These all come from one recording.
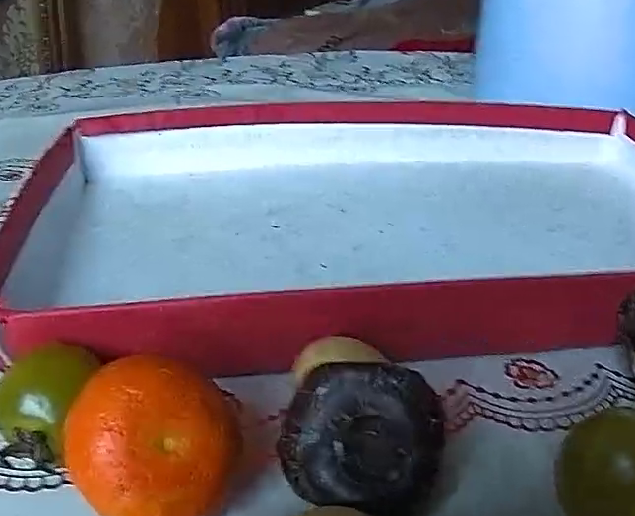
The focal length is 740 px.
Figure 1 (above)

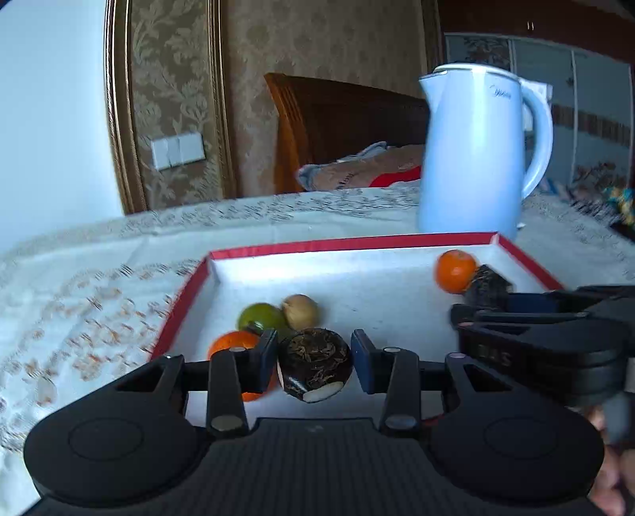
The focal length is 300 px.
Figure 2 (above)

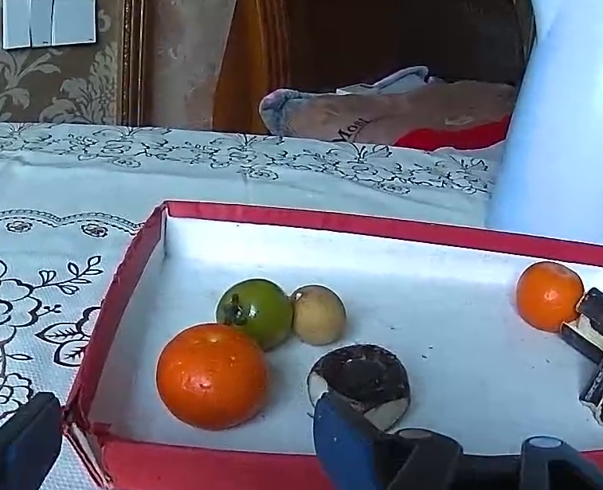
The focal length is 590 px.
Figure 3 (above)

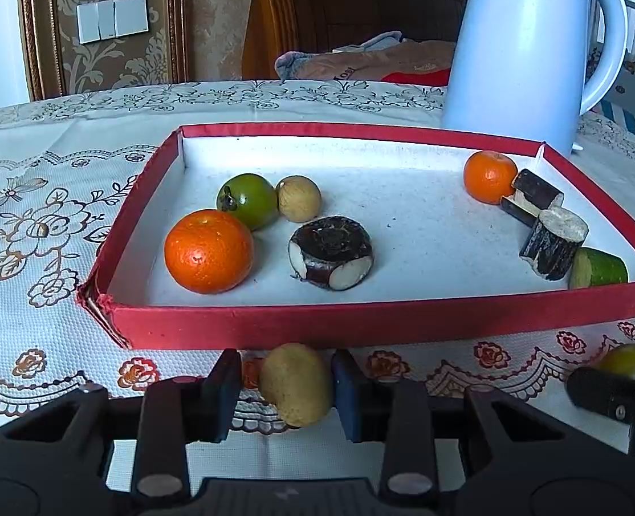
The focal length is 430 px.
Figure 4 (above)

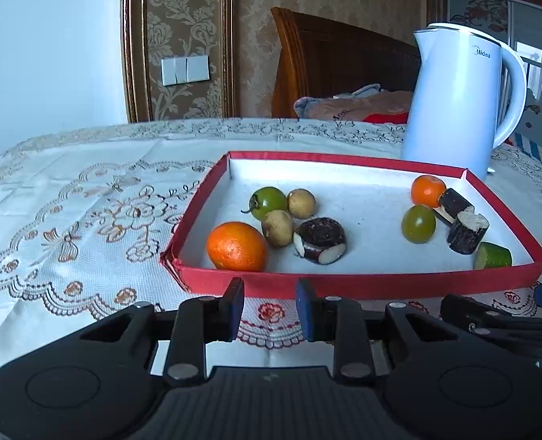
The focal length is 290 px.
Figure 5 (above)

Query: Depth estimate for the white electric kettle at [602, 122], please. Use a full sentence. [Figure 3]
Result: The camera's distance to the white electric kettle at [602, 122] comes out to 39.6 cm.
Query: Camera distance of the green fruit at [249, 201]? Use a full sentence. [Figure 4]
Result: From where the picture was taken, the green fruit at [249, 201] is about 23.6 cm away.
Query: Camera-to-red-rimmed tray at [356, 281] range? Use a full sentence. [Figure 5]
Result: The estimated depth of the red-rimmed tray at [356, 281] from the camera is 18.3 cm.
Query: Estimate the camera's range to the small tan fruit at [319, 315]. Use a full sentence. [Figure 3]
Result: The small tan fruit at [319, 315] sits 28.2 cm from the camera.
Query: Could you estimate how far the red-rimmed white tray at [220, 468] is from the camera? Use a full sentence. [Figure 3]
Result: The red-rimmed white tray at [220, 468] lies at roughly 17.9 cm from the camera.
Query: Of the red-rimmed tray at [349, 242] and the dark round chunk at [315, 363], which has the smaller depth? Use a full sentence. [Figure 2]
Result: When the red-rimmed tray at [349, 242] and the dark round chunk at [315, 363] are compared by distance to the camera, the closer is the dark round chunk.
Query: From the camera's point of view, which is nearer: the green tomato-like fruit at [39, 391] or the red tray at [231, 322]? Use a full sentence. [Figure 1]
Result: Depth-wise, of the green tomato-like fruit at [39, 391] and the red tray at [231, 322], the nearer is the green tomato-like fruit.
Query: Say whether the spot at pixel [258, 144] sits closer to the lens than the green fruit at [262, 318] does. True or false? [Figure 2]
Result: False.
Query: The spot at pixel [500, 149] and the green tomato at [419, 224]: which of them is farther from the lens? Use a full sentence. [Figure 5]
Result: Between the spot at pixel [500, 149] and the green tomato at [419, 224], the one lying at greater depth is the spot at pixel [500, 149].
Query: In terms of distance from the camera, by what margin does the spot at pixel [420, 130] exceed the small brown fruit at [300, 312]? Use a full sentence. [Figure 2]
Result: Relative to the camera, the spot at pixel [420, 130] is deeper than the small brown fruit at [300, 312] by 182.2 cm.
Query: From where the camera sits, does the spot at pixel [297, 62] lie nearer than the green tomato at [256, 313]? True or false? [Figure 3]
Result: False.
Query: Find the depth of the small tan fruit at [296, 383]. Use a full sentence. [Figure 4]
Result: The camera is separated from the small tan fruit at [296, 383] by 13.5 cm.
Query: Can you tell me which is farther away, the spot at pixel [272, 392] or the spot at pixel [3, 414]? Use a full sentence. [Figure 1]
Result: Of the spot at pixel [272, 392] and the spot at pixel [3, 414], the one sitting further away is the spot at pixel [272, 392].
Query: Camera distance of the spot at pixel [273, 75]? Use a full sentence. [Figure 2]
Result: The depth at the spot at pixel [273, 75] is 102.3 cm.
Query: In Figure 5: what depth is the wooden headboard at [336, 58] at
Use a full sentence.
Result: The wooden headboard at [336, 58] appears at a camera distance of 126.8 cm.
